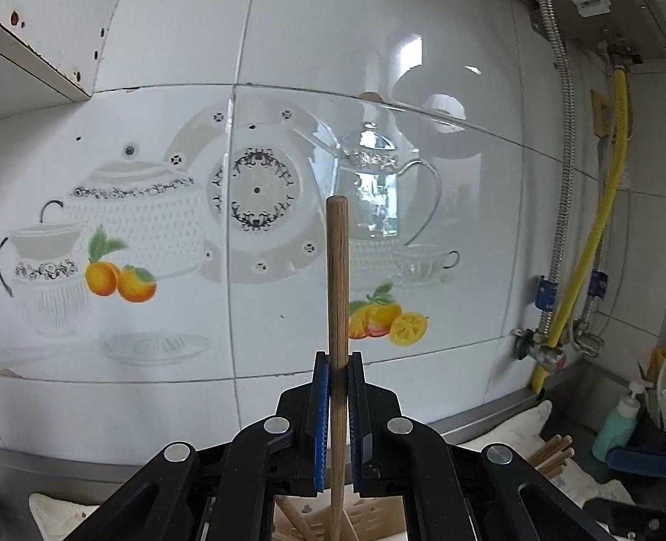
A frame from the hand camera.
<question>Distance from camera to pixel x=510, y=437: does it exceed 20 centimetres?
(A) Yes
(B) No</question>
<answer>A</answer>
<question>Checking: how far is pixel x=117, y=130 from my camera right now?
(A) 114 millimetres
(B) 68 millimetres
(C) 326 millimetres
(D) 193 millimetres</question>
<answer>D</answer>
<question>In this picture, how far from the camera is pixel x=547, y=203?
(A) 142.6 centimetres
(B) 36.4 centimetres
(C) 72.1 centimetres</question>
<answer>B</answer>
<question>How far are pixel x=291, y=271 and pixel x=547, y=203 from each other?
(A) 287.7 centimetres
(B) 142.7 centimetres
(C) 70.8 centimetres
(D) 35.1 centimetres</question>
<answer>D</answer>
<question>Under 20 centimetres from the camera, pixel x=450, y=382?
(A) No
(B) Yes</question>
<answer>A</answer>
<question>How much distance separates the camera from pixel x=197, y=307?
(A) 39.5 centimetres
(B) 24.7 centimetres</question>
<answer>B</answer>
